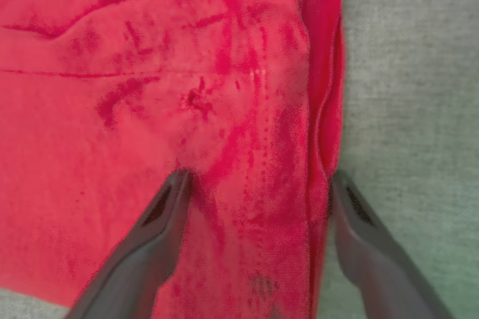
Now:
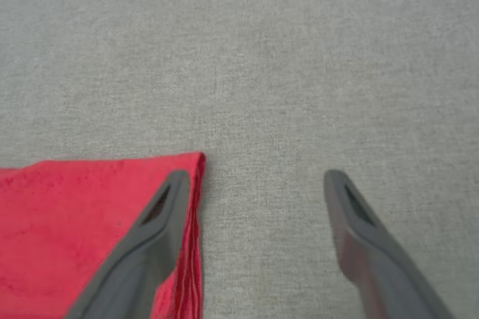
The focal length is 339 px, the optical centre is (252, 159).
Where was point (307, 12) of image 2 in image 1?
out of view
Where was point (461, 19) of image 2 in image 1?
out of view
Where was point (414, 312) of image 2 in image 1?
on the gripper
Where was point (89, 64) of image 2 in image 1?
out of view
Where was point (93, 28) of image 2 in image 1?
out of view
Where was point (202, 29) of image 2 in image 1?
out of view
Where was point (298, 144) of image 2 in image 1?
out of view
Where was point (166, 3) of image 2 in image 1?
out of view
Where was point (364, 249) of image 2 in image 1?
on the gripper
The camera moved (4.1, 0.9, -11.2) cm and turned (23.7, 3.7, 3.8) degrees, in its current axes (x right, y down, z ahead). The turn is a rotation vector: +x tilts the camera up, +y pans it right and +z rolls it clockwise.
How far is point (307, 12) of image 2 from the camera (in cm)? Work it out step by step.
In image 1: out of view, so can't triangulate
Depth ≈ 24.6 cm
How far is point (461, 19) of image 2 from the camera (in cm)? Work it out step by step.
In image 1: out of view, so can't triangulate
Depth ≈ 22.3 cm
